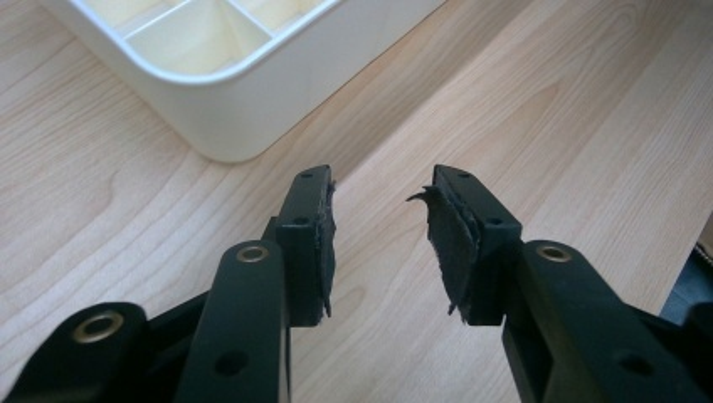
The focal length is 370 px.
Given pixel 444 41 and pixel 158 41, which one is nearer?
pixel 158 41

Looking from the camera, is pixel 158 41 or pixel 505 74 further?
pixel 505 74

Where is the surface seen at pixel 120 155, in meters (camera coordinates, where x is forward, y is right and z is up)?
(0.190, -0.124, 0.024)

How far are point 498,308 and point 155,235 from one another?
0.533 ft

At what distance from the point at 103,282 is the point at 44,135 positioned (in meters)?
0.09

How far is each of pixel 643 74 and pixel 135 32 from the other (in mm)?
318

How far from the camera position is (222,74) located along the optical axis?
12.4 cm

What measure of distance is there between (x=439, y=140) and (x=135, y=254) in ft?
0.57

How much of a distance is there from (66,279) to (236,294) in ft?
0.50

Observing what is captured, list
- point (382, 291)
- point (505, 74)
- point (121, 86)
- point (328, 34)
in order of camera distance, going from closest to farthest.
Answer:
1. point (328, 34)
2. point (382, 291)
3. point (121, 86)
4. point (505, 74)

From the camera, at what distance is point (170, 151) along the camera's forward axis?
0.20 m

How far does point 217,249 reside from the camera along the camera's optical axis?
7.07 inches

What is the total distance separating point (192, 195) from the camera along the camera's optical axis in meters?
0.19

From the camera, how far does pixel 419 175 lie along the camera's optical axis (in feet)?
0.68

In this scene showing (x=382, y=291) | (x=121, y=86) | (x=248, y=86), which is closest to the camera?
(x=248, y=86)

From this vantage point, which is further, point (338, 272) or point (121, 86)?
point (121, 86)

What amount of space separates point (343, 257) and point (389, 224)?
0.100 ft

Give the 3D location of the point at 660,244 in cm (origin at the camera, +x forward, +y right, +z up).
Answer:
(21.2, 17.7, -2.5)

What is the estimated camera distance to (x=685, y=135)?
0.798ft

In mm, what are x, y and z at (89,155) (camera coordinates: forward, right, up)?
(188, -139, 24)

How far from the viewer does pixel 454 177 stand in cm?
9.8

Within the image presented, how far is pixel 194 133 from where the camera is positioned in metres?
0.17

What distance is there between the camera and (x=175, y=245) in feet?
0.58
